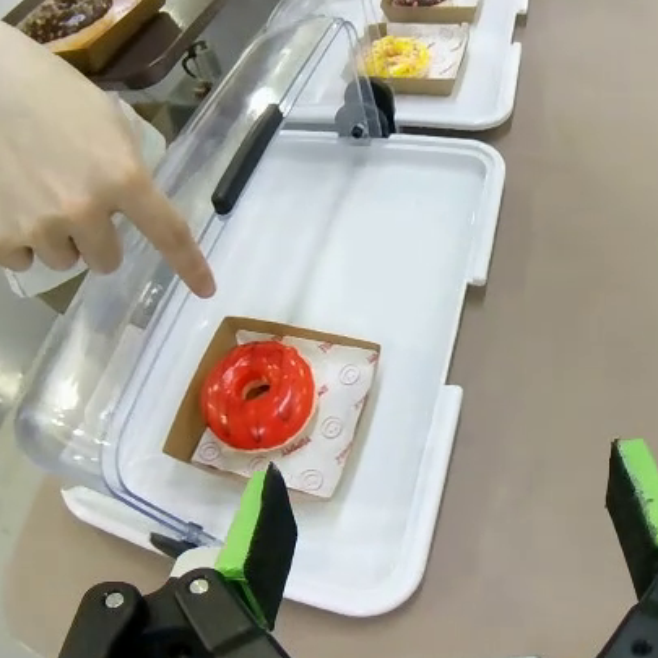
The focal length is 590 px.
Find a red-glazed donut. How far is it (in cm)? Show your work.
Pixel: (257, 393)
Endpoints: (200, 396), (314, 396)
Apparent span = 314 - 200 = 114 px
Actual span: about 9.0 cm
Depth = focal length * actual span / apparent span = 590 * 9.0 / 114 = 46.6 cm
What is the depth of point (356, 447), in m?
0.431
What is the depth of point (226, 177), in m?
0.339
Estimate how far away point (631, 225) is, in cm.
56.8
